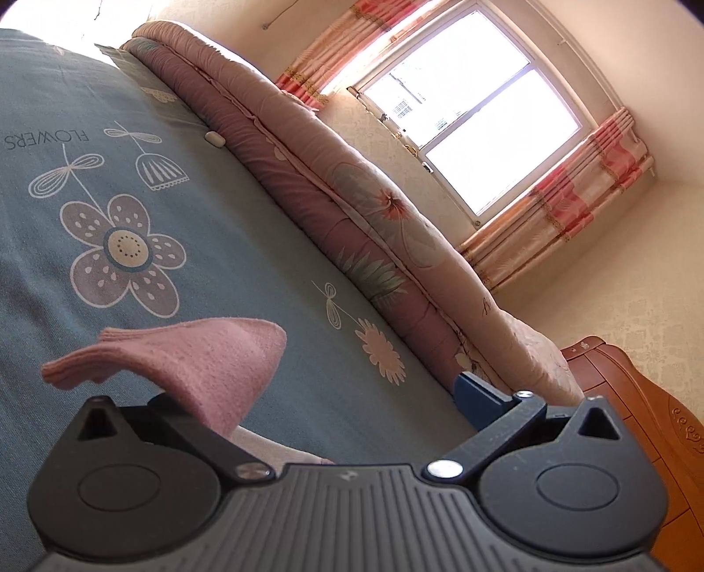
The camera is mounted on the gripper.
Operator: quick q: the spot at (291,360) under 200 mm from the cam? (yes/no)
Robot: No
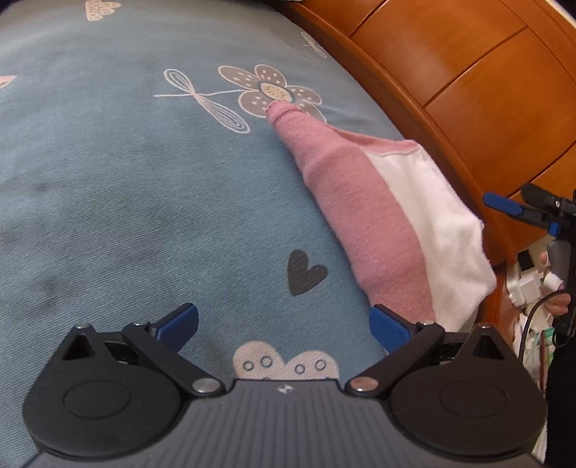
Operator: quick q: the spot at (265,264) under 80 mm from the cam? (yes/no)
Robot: No
